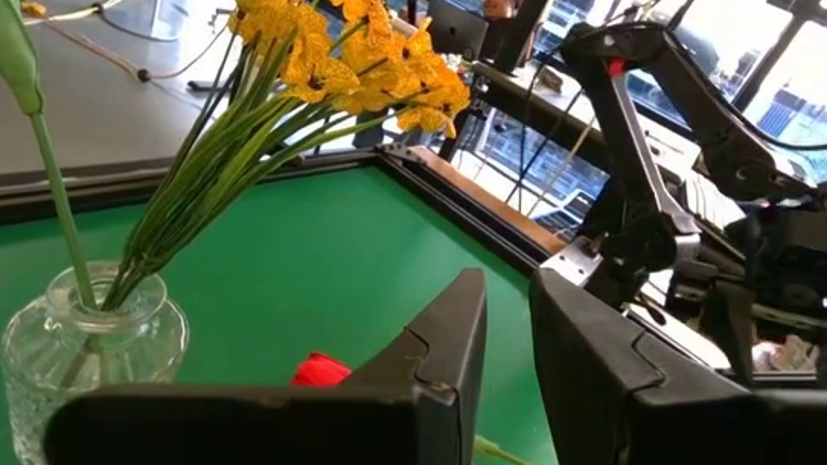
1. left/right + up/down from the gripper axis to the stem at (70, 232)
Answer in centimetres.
17.8 left / 2.6 down
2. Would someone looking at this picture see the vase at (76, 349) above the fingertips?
no
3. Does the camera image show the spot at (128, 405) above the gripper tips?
no
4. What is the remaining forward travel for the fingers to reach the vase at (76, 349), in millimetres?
82
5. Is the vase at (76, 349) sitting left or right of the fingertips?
left
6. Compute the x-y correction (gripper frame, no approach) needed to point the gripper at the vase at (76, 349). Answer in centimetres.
17.4 left / 7.3 down
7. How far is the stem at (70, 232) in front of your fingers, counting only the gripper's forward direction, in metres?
0.101
